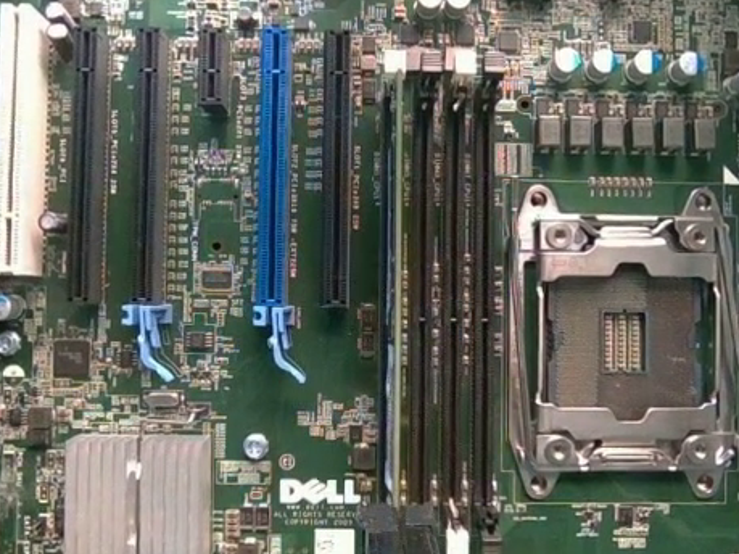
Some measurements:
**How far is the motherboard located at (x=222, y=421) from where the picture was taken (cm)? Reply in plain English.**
Measured from the camera, the motherboard located at (x=222, y=421) is 20.9 centimetres away.

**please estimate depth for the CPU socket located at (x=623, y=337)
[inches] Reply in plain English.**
The CPU socket located at (x=623, y=337) lies at roughly 8.3 inches from the camera.

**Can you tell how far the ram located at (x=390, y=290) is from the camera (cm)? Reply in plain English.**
The ram located at (x=390, y=290) lies at roughly 20.7 centimetres from the camera.

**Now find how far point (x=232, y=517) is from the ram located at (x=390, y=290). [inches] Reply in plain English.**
The real-world distance between the ram located at (x=390, y=290) and point (x=232, y=517) is approximately 3.6 inches.

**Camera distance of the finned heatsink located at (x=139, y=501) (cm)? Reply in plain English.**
The distance from the camera to the finned heatsink located at (x=139, y=501) is 19.9 centimetres.

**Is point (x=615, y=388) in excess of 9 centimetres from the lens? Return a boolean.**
true

